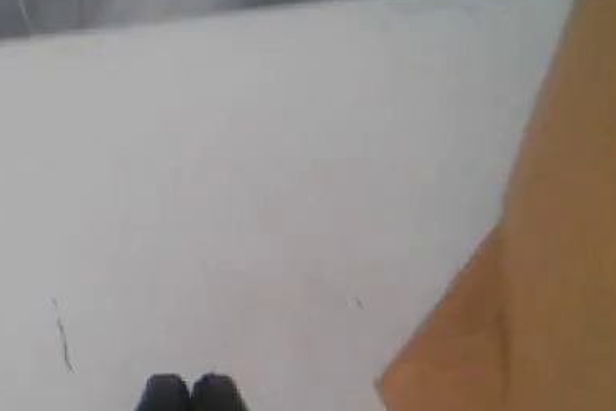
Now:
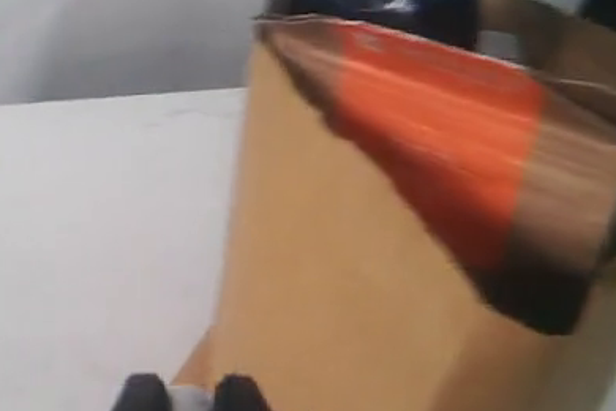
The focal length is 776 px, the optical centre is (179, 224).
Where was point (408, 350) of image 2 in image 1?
out of view
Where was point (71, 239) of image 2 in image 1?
[304, 159]
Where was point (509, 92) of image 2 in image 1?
out of view
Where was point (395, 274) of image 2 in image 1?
out of view
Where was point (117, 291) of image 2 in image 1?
[362, 218]
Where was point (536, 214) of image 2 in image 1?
out of view
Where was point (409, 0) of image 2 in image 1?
out of view
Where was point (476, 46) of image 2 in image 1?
out of view
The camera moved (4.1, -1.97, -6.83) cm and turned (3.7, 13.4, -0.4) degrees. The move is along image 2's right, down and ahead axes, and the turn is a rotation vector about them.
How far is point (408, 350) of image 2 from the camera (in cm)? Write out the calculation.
In image 1: out of view, so can't triangulate
Estimated depth ≈ 21.0 cm
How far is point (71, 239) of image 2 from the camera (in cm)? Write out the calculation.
In image 1: (304, 159)
Lens distortion: small
Corrected for the turn = (304, 159) rotated by (-3.7, -13.4, 0.4) degrees = (121, 210)
Parallax in x = 121 - 71 = 50 px
Pixels from centre = 121 - 179 = -58 px
Depth = (focal length × move right - pixels from centre × move ahead) / parallax = (776 × 4.1 - (-58) × (-6.83)) / 50 = (3181.6 - 396.14) / 50 = 2785.46 / 50 = 55.7 cm
